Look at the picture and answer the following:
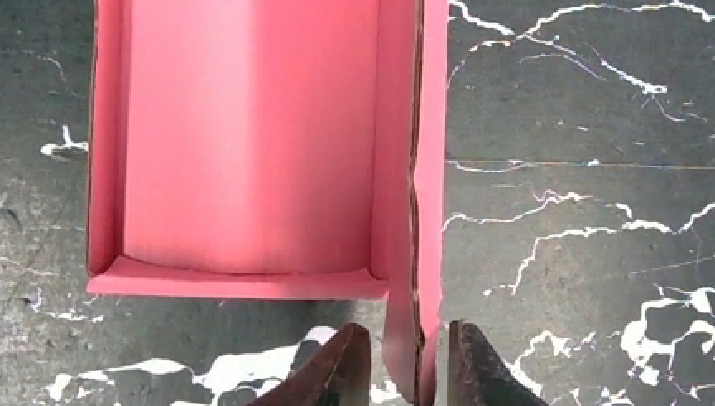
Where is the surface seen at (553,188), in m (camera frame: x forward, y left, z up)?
(0.241, -0.067, 0.005)

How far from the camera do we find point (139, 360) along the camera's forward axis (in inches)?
8.54

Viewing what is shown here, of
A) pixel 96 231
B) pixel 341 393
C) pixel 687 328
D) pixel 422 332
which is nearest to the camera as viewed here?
pixel 341 393

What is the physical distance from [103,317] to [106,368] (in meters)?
0.015

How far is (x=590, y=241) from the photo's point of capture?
24.3 centimetres

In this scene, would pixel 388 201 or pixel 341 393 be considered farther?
pixel 388 201

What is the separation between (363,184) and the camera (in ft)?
0.747

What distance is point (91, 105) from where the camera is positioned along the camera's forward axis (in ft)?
0.695

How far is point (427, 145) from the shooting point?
5.79 inches

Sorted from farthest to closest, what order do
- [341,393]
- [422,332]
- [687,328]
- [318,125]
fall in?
[687,328] > [318,125] > [422,332] > [341,393]

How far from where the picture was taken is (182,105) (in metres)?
0.222

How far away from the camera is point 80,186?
217 mm

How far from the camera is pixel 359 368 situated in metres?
0.131

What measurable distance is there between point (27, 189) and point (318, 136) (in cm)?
8.4

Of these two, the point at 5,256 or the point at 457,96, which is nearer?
the point at 5,256

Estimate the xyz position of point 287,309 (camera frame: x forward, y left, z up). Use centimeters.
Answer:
(22.5, 2.1, -3.3)

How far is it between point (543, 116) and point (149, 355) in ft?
0.482

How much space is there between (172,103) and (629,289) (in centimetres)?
16.3

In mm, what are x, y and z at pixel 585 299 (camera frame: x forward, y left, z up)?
(241, -79, -33)

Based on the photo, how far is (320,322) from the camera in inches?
8.91

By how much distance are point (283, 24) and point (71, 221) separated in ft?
0.279

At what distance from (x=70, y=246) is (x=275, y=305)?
61 millimetres

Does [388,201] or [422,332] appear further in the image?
[388,201]
